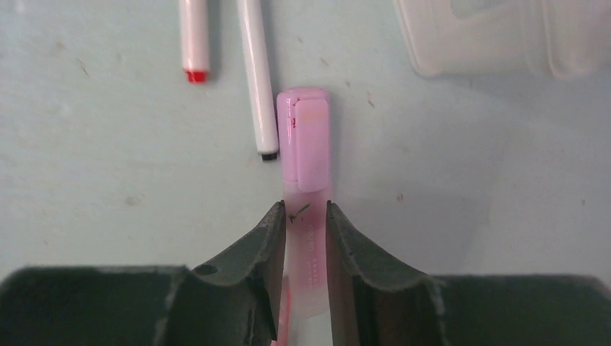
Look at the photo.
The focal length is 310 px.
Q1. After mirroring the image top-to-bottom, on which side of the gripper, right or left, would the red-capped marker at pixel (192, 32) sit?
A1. left

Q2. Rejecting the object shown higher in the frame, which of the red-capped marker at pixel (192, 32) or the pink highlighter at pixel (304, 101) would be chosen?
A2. the pink highlighter

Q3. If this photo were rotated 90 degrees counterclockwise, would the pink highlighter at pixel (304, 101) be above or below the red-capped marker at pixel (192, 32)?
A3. above

